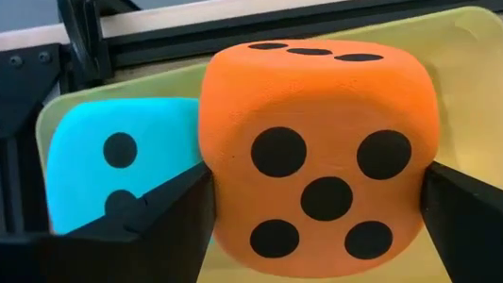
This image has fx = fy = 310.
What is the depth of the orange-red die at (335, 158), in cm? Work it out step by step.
Actual span ≈ 7.0 cm
Edge pixels: (204, 158), (432, 158)
Span in pixels = 432 - 204 = 228 px
Distance from the camera = focal length * actual span / span in pixels = 310 * 7.0 / 228 = 9.5 cm
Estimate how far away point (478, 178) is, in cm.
21.5
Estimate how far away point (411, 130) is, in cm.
9.0
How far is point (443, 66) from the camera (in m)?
0.216
